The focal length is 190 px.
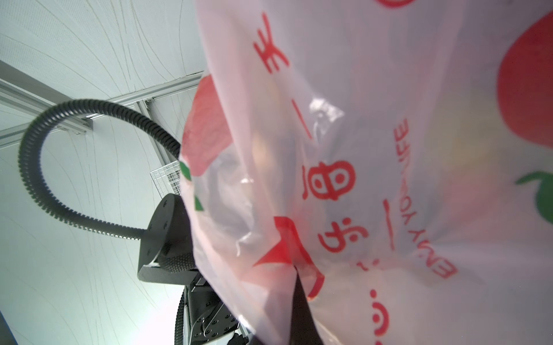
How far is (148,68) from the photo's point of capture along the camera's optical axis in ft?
1.880

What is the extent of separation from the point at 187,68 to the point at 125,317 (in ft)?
2.516

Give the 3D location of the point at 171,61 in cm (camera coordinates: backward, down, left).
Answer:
(-58.7, -30.4, 34.5)

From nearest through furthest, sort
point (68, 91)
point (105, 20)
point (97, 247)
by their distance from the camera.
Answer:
point (105, 20), point (68, 91), point (97, 247)

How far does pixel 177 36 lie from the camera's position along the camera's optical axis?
1.706 feet

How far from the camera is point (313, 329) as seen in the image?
61 millimetres

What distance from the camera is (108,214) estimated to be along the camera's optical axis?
611mm

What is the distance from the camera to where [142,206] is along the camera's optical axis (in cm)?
63.8

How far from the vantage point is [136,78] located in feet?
1.915

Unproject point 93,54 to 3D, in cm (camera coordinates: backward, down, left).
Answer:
(-45.4, -24.9, 45.0)

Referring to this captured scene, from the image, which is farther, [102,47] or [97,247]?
[97,247]

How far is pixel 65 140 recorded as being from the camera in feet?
1.968

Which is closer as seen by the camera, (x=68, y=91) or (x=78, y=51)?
(x=78, y=51)

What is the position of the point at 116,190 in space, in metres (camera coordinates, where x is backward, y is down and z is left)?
(-0.623, 0.071, 0.545)

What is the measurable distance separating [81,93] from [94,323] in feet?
2.072

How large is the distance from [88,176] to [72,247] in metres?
0.200

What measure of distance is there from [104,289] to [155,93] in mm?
603

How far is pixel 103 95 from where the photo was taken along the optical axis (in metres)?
0.589

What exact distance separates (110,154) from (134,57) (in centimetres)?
31.0

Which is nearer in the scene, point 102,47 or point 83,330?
point 102,47

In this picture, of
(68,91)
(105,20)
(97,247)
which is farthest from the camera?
(97,247)

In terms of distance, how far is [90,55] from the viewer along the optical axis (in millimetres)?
455

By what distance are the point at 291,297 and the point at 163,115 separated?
78.3cm
